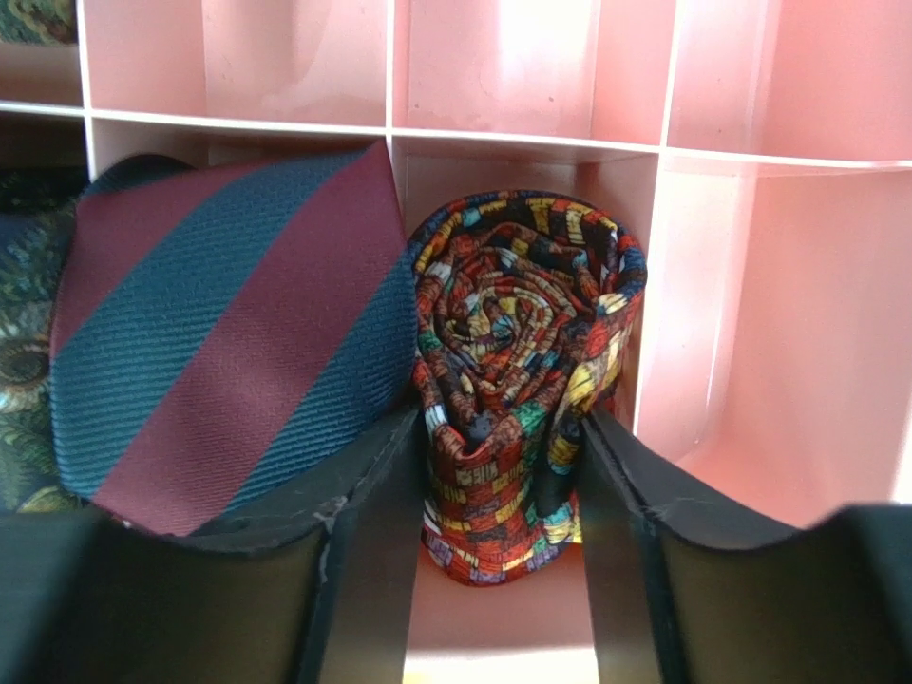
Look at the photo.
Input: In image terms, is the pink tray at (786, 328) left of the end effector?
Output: no
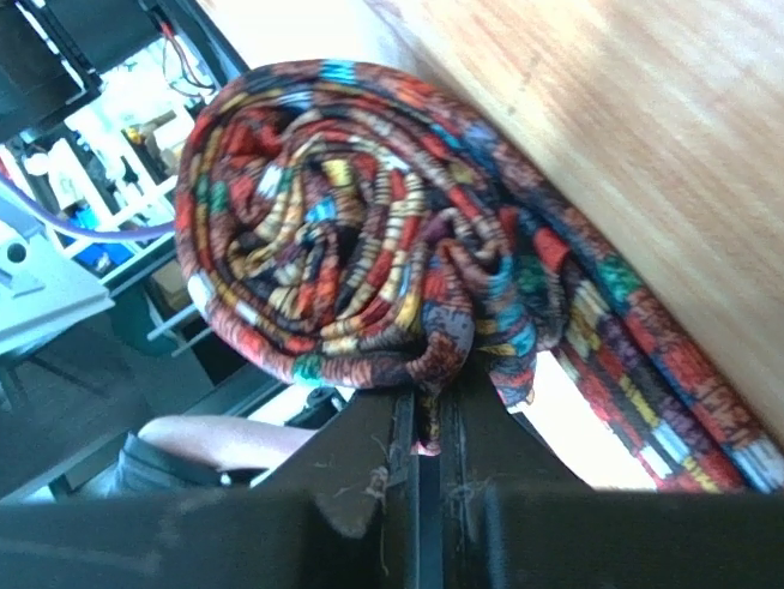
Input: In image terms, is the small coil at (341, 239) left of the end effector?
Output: yes
